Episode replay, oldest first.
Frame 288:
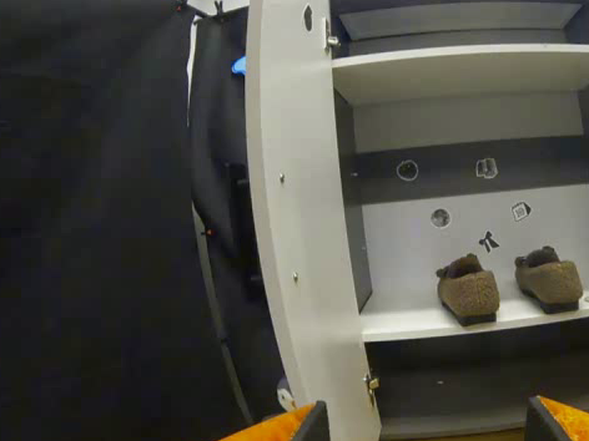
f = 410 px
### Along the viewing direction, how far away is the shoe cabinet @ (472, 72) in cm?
56.7 centimeters

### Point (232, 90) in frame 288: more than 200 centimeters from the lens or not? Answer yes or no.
no

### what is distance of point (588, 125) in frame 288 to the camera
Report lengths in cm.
60.5 centimeters

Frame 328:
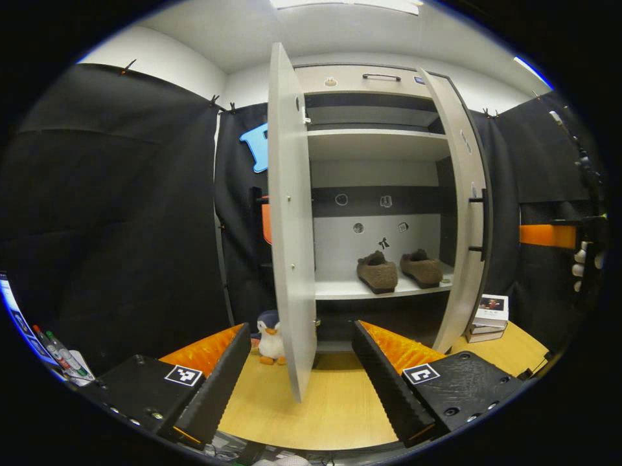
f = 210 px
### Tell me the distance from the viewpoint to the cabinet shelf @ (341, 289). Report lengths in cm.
50.9 centimeters

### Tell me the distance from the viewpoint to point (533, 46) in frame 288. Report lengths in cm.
44.5 centimeters

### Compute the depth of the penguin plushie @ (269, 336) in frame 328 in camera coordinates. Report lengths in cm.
63.5 centimeters

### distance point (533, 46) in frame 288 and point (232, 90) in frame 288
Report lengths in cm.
92.3 centimeters

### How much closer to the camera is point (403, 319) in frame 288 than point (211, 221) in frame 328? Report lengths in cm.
40.2 centimeters

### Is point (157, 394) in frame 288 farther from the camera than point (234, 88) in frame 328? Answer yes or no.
no

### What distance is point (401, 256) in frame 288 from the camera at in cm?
78.1 centimeters

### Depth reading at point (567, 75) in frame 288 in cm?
53.1 centimeters

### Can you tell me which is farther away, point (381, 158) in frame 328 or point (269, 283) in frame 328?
point (269, 283) in frame 328

